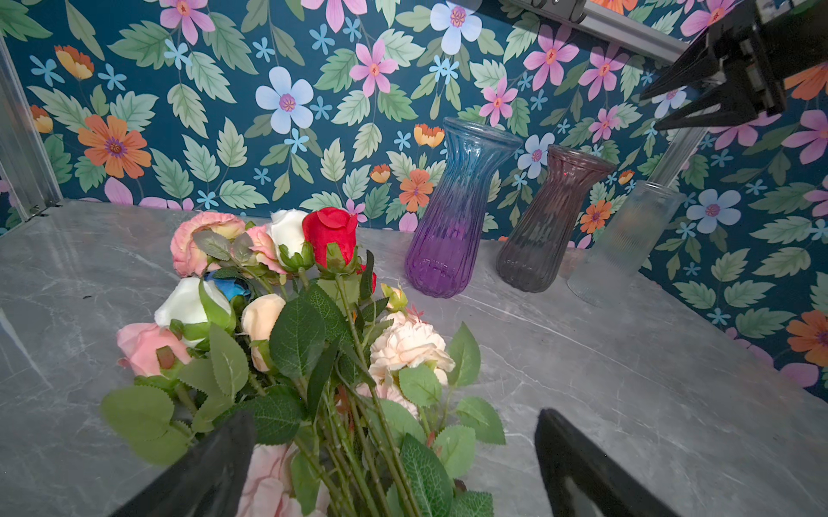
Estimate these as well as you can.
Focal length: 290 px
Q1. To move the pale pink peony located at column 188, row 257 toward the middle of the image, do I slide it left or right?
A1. Right

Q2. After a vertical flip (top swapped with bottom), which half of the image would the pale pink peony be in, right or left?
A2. Left

